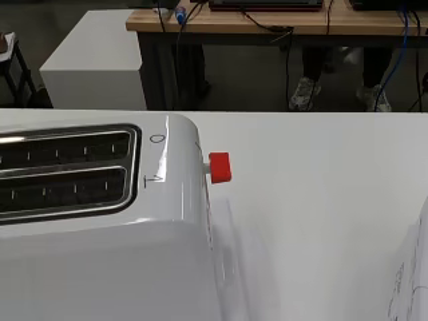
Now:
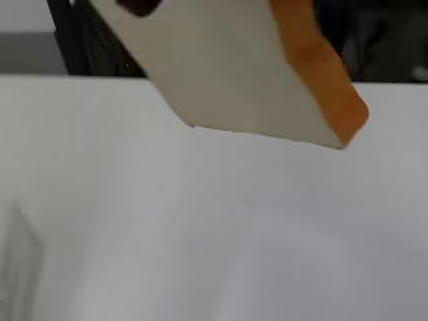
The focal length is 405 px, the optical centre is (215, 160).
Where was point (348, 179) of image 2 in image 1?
out of view
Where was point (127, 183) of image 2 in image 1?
[288, 190]
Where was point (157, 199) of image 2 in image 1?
[315, 201]
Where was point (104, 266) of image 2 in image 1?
[293, 249]
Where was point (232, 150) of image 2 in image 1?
[362, 164]
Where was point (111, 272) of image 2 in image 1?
[300, 253]
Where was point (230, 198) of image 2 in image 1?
[373, 200]
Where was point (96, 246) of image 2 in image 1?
[282, 235]
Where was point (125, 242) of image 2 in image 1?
[302, 232]
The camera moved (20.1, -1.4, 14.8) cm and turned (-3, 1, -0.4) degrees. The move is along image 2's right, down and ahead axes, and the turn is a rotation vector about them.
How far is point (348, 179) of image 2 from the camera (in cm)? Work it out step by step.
Match in image 1: out of view, so can't triangulate
Estimated depth ≈ 46.1 cm
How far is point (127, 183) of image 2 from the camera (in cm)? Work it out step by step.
Match in image 1: (288, 190)
Lens distortion: small
With the camera's turn undone = (288, 190) rotated by (3, -1, 0.4) degrees = (280, 169)
Parallax in x = 280 - 127 = 153 px
Pixels from centre = 280 - 215 = 65 px
Depth = (focal length * move right - pixels from centre * move ahead) / parallax = (405 * 20.1 - 65 * 14.8) / 153 = (8140.5 - 962) / 153 = 7178.5 / 153 = 46.9 cm
